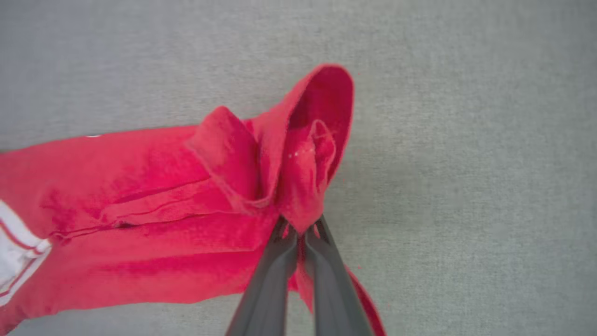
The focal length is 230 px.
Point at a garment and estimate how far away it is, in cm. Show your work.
Pixel: (142, 210)
Edge pixels: (154, 129), (201, 300)
Apparent size = √((201 − 154)² + (300 − 129)²) = 177 px
True size ≈ 14.0 cm
Distance from the camera = focal length × true size ÷ apparent size = 230 × 14.0 ÷ 177 = 18.2 cm
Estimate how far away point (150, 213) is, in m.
0.172
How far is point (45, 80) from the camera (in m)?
0.196
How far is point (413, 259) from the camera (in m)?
0.163
